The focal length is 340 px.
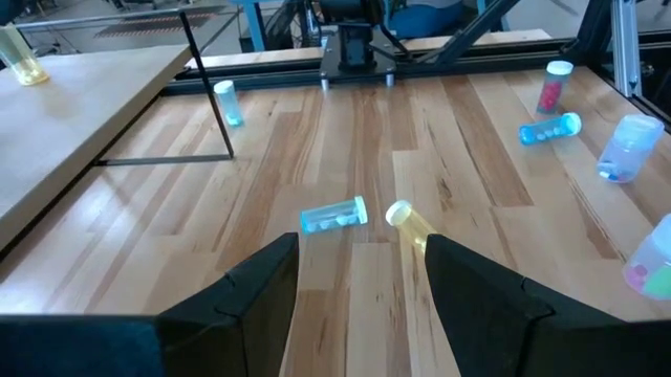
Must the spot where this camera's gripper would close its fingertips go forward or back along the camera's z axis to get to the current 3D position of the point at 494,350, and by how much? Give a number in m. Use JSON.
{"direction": "back", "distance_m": 0.039}

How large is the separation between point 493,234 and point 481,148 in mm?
135

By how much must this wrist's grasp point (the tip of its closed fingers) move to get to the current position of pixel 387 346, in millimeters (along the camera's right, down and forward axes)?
(26, 93, 136)

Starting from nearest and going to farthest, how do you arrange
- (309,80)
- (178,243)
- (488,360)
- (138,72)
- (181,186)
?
(488,360) → (138,72) → (178,243) → (181,186) → (309,80)

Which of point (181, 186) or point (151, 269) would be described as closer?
point (151, 269)

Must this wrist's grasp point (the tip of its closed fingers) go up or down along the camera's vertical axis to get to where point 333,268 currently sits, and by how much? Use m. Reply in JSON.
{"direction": "down", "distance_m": 0.049}

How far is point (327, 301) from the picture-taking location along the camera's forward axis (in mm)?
277

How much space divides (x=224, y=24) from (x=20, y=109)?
12.951ft

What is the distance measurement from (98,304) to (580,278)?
407mm

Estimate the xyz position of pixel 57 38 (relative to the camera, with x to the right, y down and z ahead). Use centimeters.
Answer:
(-325.9, -178.0, 390.4)

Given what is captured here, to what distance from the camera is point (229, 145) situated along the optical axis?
0.431 meters

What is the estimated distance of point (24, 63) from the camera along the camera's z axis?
0.305 metres

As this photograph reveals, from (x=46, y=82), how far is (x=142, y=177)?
15.2 cm

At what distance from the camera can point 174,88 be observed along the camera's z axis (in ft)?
2.003

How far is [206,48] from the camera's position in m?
3.335

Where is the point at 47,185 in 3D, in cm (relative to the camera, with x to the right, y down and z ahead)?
(-16.5, -0.3, 19.1)

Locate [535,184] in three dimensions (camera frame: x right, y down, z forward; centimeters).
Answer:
(20.4, -0.7, 34.9)

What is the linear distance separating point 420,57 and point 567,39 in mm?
238

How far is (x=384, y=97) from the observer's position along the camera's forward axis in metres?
0.523

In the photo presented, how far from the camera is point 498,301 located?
0.224 ft

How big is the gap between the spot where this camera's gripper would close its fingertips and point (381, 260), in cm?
19.8

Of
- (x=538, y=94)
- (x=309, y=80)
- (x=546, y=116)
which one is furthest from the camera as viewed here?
(x=309, y=80)

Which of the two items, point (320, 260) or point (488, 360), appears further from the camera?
point (320, 260)

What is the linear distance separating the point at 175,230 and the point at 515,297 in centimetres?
35.6

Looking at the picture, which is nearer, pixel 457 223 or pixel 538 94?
pixel 457 223

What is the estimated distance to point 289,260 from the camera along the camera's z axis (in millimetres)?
87

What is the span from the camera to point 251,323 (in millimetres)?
61
